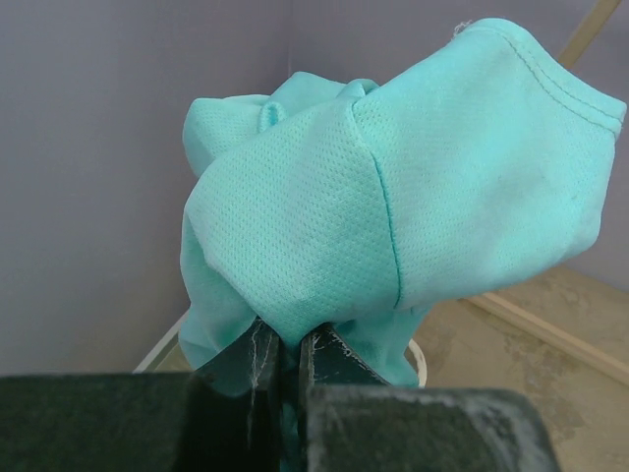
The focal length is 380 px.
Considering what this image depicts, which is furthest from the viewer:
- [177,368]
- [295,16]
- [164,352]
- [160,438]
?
[295,16]

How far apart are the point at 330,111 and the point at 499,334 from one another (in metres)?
0.656

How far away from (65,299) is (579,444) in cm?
73.1

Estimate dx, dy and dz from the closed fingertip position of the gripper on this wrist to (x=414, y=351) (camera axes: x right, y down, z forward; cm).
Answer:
(11.5, 10.1, 28.0)

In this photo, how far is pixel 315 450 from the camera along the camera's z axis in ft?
0.099

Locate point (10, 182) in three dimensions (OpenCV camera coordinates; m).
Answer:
(-0.239, -0.044, 0.291)

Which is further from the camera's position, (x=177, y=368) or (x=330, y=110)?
(x=177, y=368)

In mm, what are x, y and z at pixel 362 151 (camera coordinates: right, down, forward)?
(11, -23, 100)

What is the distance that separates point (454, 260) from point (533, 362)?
64.0 centimetres

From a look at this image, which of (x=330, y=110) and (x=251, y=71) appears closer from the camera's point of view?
(x=330, y=110)

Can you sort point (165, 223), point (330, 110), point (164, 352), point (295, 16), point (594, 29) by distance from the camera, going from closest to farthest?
1. point (330, 110)
2. point (594, 29)
3. point (164, 352)
4. point (165, 223)
5. point (295, 16)

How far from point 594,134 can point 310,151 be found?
10.7cm

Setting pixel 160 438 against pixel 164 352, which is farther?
pixel 164 352

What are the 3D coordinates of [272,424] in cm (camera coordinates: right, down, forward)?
(-0.9, 3.6, 7.3)

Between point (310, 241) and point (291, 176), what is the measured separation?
0.063ft

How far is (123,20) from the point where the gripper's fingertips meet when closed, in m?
0.315

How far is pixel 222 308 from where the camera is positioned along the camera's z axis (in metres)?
0.124

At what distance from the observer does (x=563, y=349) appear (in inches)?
25.18

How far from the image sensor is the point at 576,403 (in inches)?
23.80

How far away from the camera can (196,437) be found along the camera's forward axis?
3.8 centimetres

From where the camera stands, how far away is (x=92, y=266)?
41.7cm

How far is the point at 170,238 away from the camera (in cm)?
54.0

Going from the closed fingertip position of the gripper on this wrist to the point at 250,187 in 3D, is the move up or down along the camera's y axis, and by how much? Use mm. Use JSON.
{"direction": "up", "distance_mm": 40}

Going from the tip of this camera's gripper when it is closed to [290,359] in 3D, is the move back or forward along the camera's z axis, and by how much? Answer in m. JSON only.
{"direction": "back", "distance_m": 0.046}

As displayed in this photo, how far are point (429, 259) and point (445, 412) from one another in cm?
8.1

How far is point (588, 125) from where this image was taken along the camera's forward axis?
0.135 metres

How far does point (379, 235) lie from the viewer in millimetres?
104
